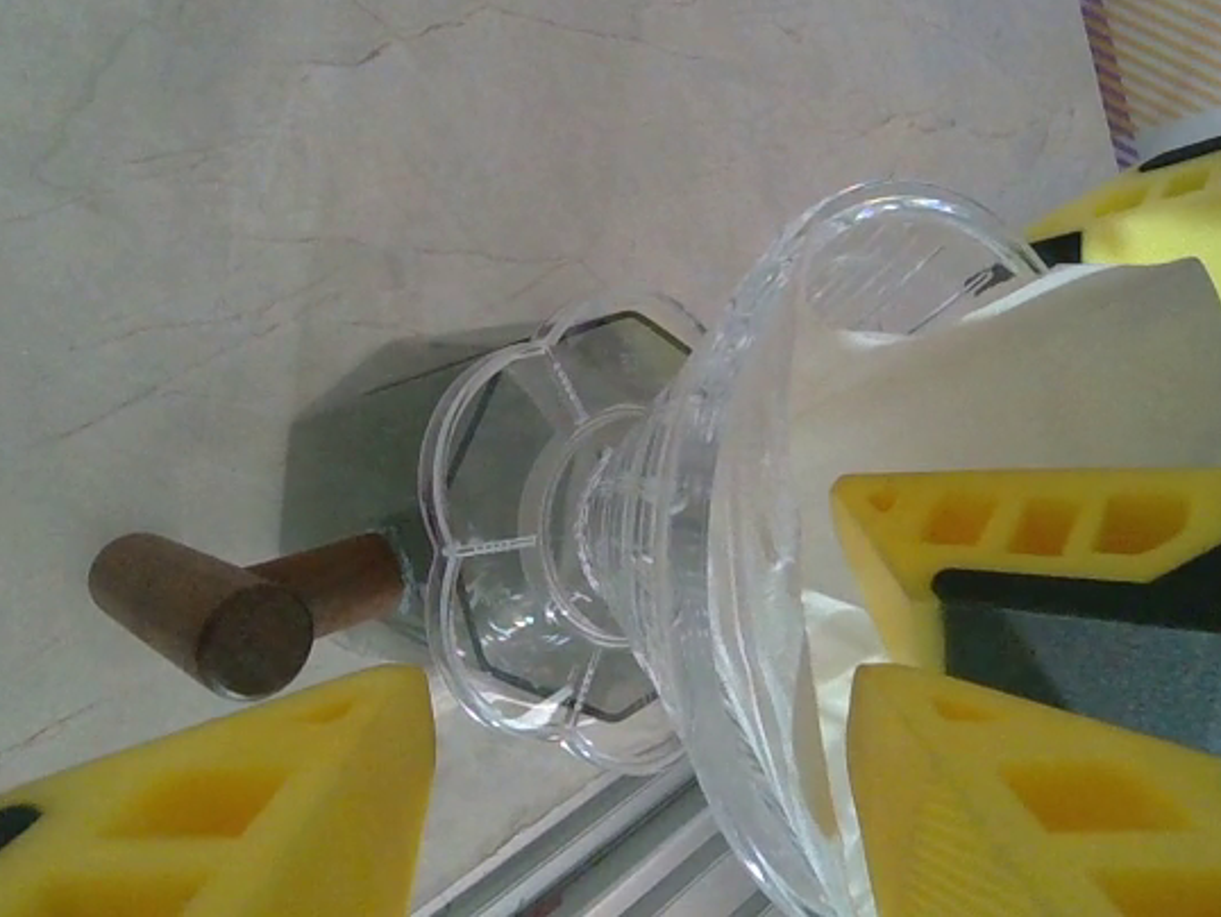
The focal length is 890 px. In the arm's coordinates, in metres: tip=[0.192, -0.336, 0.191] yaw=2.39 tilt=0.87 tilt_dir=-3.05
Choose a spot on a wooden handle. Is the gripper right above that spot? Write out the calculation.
Wooden handle: at (241, 627)
Where the gripper would land: (344, 629)
Error right in the picture: about -0.020 m
Error up in the picture: about 0.003 m
Picture right, in the arm's axes = (cos(yaw), sin(yaw)) = (cos(2.39), sin(2.39)) = (-0.731, 0.683)
Picture up, in the arm's axes = (-sin(yaw), cos(yaw)) = (-0.683, -0.731)
Move = error right * picture right + error up * picture up = -0.020 * (-0.731, 0.683) + 0.003 * (-0.683, -0.731) = (0.013, -0.016) m
New position = tip + move = (0.192, -0.336) + (0.013, -0.016) = (0.205, -0.352) m
Length of the move = sqrt(0.013^2 + (-0.016)^2) = 0.021 m
Lined up (within 0.02 m)? 0.021 >= 0.02, so no
